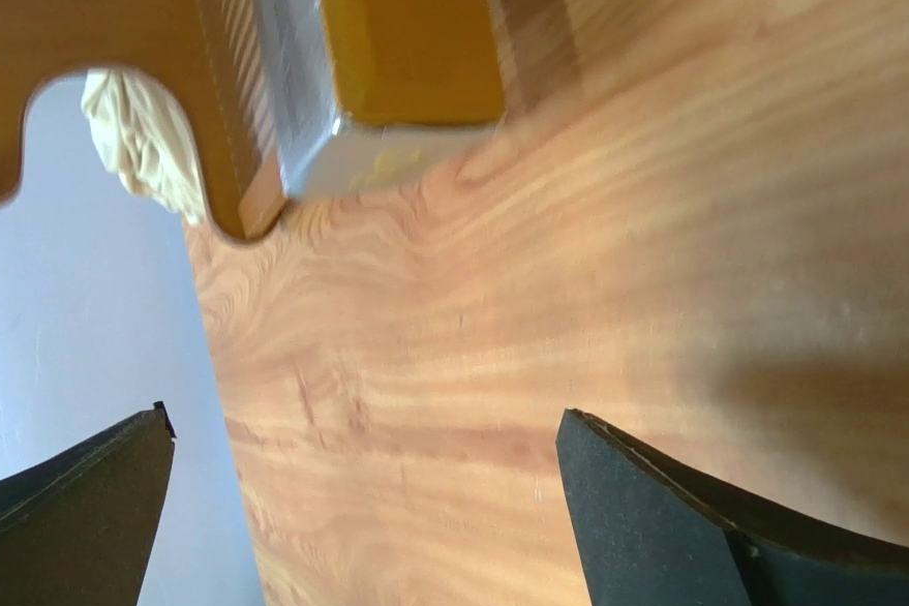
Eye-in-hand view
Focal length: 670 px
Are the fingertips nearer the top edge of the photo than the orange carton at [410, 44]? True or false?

False

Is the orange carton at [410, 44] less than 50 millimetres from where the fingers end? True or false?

False

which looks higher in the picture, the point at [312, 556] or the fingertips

The fingertips

